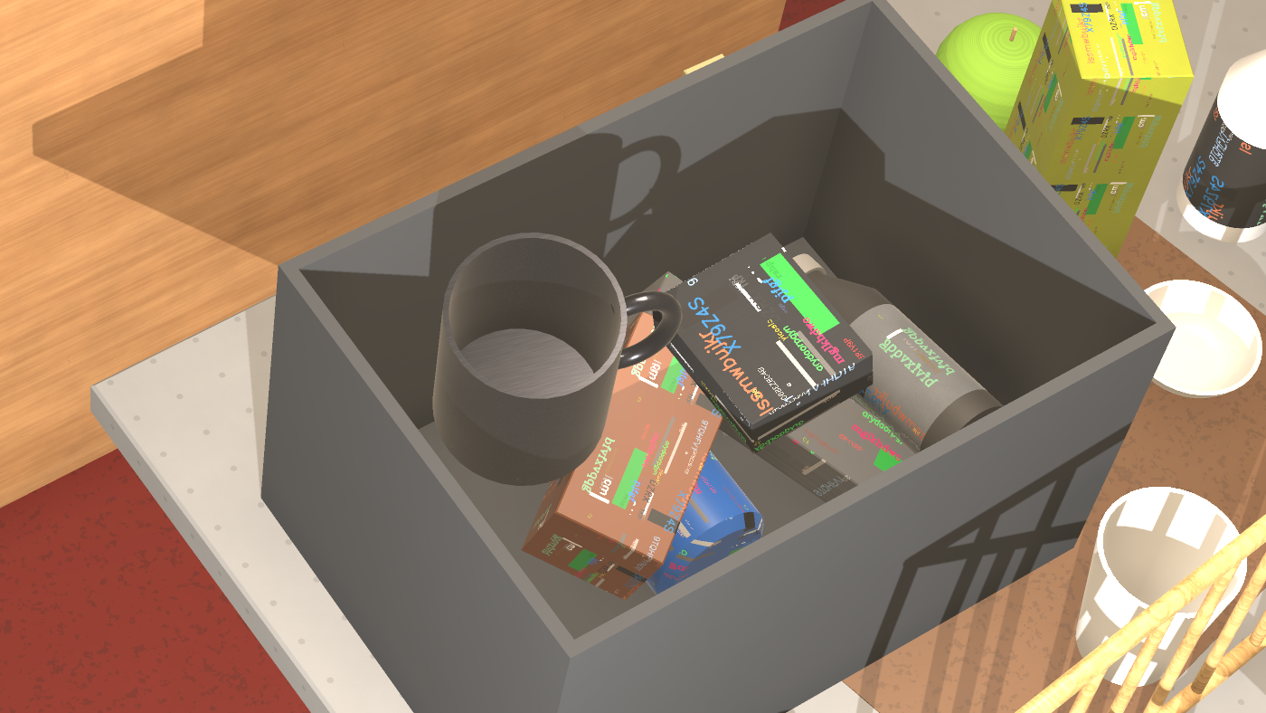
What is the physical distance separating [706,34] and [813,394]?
3.283ft

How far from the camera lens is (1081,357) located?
70.11 inches

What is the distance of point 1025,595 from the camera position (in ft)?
6.113

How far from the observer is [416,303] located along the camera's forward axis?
1.755 meters

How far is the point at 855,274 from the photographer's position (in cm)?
194.8

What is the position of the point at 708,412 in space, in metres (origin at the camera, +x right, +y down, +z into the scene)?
(0.040, 0.029, 1.741)

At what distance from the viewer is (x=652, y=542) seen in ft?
5.606

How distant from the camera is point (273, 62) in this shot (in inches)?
90.18

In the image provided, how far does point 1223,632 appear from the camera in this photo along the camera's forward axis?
177.8 cm

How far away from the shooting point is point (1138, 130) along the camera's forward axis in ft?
6.213

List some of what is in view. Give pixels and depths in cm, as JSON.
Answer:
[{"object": "box", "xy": [1101, 105], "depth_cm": 186.9}]

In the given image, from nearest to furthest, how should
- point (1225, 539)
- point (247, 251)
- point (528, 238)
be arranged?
point (528, 238), point (1225, 539), point (247, 251)

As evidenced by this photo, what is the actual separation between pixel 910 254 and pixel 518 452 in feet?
1.071

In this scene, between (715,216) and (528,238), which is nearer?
(528,238)

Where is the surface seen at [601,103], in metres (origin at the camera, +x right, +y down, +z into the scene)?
(-0.025, -0.200, 2.629)

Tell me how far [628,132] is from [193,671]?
2.801ft

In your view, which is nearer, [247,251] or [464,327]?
[464,327]

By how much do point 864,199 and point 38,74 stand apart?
0.570 meters
